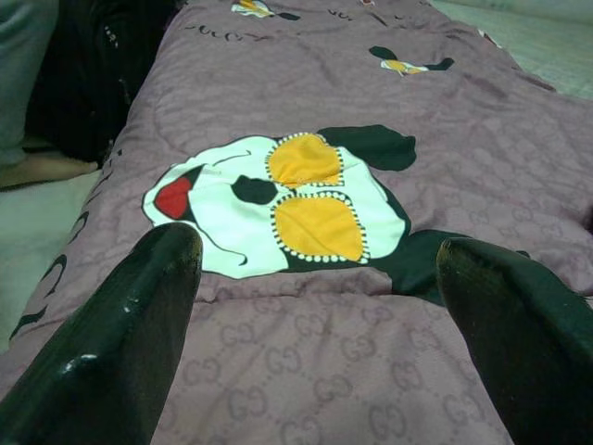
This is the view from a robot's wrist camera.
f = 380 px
I need to know which of the point at x=394, y=418 and the point at x=422, y=264 is farther from the camera.
the point at x=422, y=264

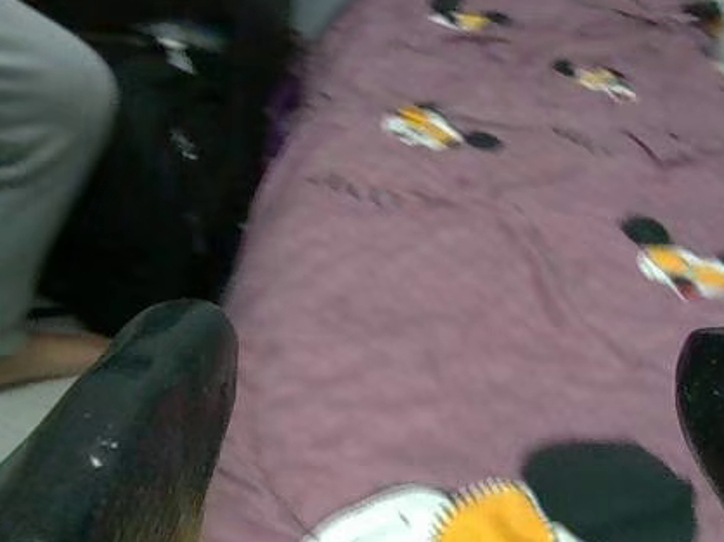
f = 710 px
I need to know which of the point at x=473, y=253 and the point at x=387, y=383 is farther from the camera.
the point at x=473, y=253

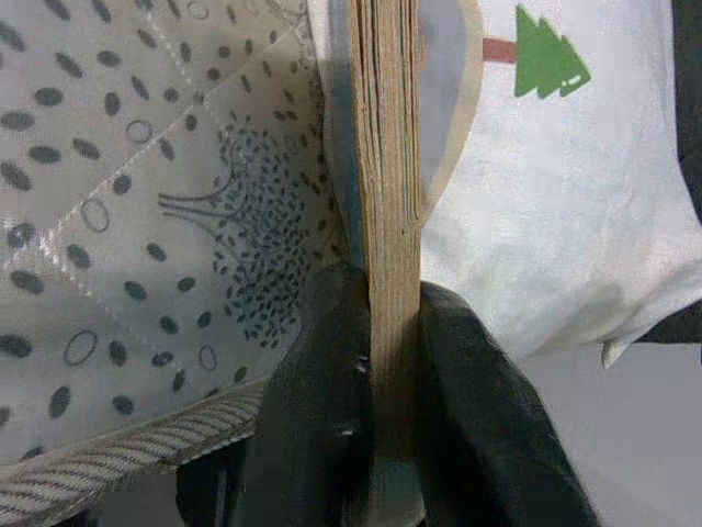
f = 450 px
I need to know which of the point at x=373, y=269 and the point at x=527, y=314 is farther from the camera.
the point at x=527, y=314

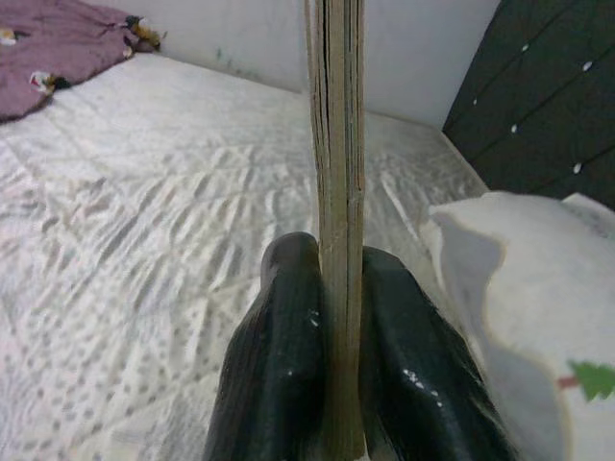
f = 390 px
I need to know which of the point at x=65, y=102 and the point at x=78, y=66 is farther from the camera.
the point at x=78, y=66

